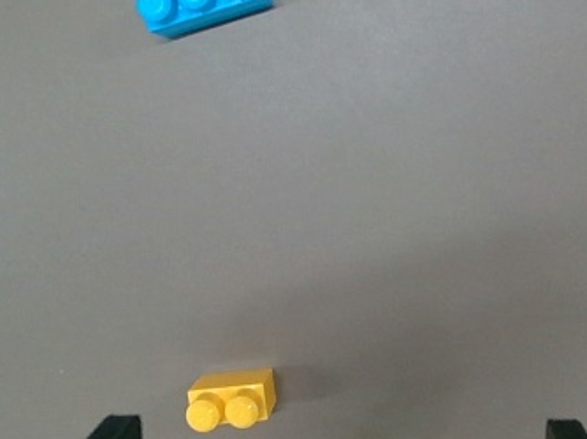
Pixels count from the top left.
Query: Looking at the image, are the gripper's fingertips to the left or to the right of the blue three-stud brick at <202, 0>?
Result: right
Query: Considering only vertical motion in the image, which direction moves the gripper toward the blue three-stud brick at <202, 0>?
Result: up
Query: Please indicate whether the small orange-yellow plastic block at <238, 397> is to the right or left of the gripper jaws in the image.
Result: left
